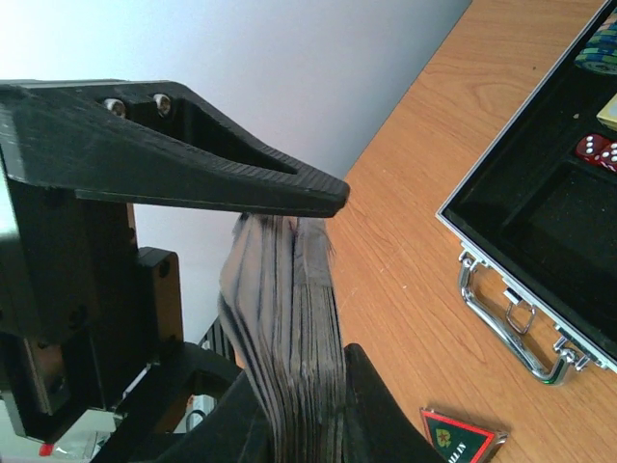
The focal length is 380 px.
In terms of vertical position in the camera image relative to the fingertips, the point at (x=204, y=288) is further up.
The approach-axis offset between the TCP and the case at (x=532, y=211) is 19.2 cm.
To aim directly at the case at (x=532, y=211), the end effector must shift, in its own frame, down.
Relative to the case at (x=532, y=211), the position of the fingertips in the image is lower.
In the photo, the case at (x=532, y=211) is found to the right of the gripper.
